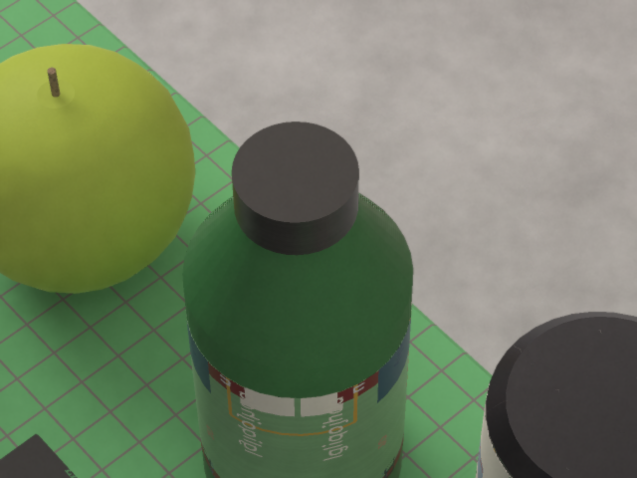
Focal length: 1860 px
For the surface at <458, 281> versus the surface at <288, 453>, closer to the camera is the surface at <288, 453>.
The bottle @ <299, 316> appears at a camera distance of 18 inches.
From the viewpoint of this photo, the surface at <327, 220> is 17 inches away.
From the viewpoint of this photo, the surface at <154, 196> is 21 inches away.
The vector from the surface at <327, 220> to the bottle @ <299, 316> has a length of 1 inch.
The image puts the surface at <557, 190> at a depth of 54 inches.
The actual distance between the surface at <557, 190> and the surface at <351, 208> is close to 38 inches.
